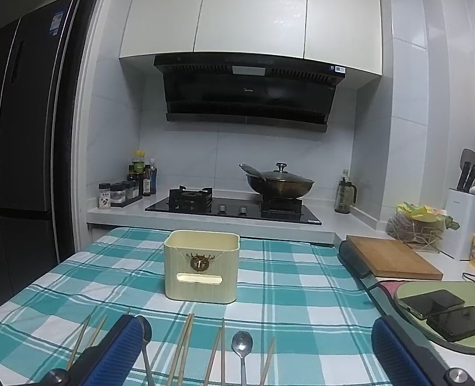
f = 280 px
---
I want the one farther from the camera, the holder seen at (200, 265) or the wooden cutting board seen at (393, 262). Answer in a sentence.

Comparing how far the holder seen at (200, 265) and the wooden cutting board seen at (393, 262) are from the camera, the farther is the wooden cutting board.

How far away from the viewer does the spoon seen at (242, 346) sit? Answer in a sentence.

The scene depth at the spoon seen at (242, 346) is 0.408 meters.

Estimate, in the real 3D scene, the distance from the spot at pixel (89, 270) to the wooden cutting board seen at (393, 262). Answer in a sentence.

The distance of the spot at pixel (89, 270) from the wooden cutting board seen at (393, 262) is about 0.836 meters.

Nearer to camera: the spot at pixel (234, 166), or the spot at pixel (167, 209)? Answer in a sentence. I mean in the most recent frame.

Depth-wise, of the spot at pixel (234, 166) and the spot at pixel (167, 209), the nearer is the spot at pixel (167, 209).

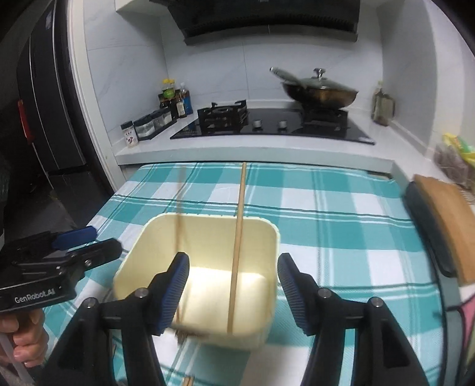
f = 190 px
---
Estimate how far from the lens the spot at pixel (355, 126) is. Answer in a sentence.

From the viewpoint of this photo, the spot at pixel (355, 126) is 0.633 meters away.

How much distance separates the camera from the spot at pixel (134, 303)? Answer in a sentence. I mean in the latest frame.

The camera is separated from the spot at pixel (134, 303) by 0.068 meters.

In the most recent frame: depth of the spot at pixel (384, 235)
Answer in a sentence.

In camera coordinates, the spot at pixel (384, 235) has a depth of 0.295 meters.

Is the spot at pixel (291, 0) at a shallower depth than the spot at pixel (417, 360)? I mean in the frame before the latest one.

no

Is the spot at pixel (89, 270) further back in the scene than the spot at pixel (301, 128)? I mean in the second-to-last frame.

no

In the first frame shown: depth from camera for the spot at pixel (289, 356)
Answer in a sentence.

From where the picture was taken, the spot at pixel (289, 356) is about 0.400 meters away.

